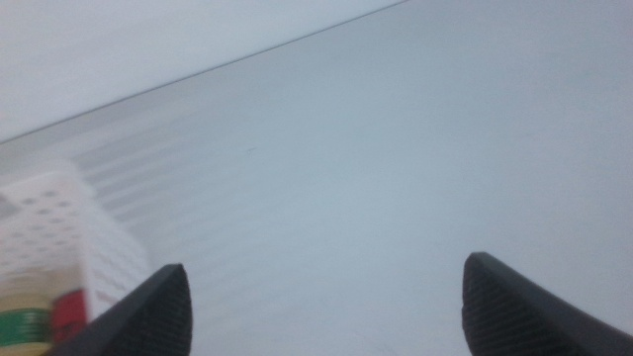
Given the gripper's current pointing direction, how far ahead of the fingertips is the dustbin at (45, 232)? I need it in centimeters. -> 21
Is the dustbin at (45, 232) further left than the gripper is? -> yes
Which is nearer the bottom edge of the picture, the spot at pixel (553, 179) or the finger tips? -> the finger tips
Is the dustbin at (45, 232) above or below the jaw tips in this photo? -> above
